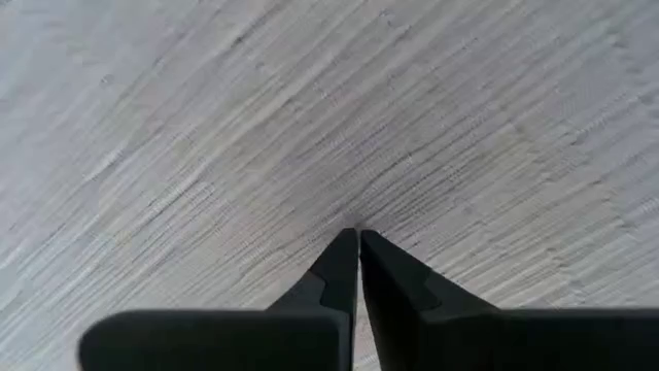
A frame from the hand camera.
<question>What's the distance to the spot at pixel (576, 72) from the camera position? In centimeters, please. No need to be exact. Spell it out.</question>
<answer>Nine centimetres</answer>
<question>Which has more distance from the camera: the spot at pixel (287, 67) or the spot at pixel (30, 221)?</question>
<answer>The spot at pixel (30, 221)</answer>
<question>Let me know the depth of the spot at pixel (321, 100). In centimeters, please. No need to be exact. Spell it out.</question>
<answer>Ten centimetres</answer>
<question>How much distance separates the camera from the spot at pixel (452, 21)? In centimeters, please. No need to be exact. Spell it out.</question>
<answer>Nine centimetres</answer>
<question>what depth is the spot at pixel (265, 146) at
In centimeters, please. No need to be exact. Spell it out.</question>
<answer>Eleven centimetres</answer>
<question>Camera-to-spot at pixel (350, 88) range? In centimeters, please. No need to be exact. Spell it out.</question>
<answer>Ten centimetres</answer>
